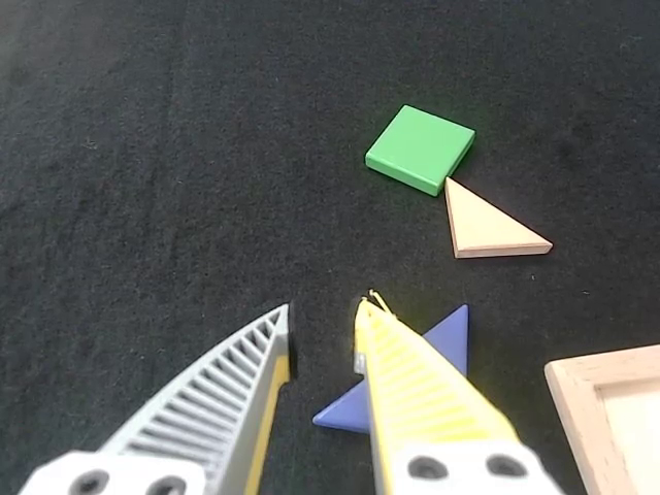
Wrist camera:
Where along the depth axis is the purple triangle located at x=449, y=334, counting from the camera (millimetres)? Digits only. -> 158
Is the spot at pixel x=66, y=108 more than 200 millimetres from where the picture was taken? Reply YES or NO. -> YES
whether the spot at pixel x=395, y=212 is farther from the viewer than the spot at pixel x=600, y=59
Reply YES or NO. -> NO
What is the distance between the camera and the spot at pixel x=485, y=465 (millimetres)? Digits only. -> 75
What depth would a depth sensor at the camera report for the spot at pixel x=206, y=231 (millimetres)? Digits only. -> 202
